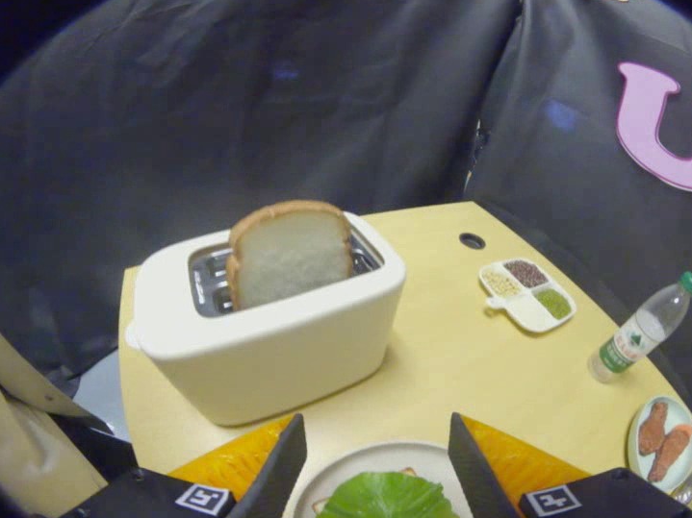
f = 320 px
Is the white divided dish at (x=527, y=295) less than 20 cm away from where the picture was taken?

Nope.

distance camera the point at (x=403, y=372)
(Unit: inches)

13.5

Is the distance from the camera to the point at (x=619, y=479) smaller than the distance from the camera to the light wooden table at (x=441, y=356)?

Yep.

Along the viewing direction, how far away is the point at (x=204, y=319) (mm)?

186

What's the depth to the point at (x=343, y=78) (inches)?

22.7

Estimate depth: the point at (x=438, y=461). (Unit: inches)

9.1

